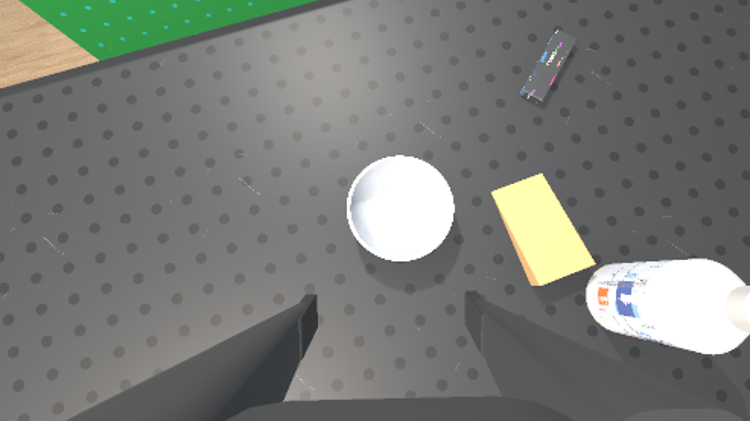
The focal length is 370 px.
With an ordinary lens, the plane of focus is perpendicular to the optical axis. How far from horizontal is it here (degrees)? approx. 10°
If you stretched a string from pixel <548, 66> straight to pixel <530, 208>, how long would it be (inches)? approx. 6in
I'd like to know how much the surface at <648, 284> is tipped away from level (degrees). approx. 90°
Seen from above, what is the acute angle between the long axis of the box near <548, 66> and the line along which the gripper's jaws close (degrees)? approx. 58°
